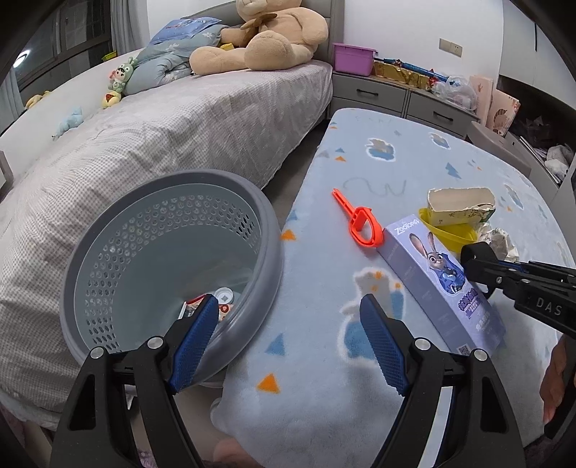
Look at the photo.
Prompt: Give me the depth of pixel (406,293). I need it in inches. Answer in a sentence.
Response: It's roughly 6.9 inches from the lens.

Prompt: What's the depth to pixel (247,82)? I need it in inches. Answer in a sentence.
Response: It's 20.5 inches away.

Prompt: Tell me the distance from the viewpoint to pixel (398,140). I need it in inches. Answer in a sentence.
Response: It's roughly 14.6 inches from the lens.

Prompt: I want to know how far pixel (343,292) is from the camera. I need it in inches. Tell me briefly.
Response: Close to 7.0 inches.

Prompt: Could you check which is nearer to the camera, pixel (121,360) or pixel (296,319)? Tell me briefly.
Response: Pixel (121,360).

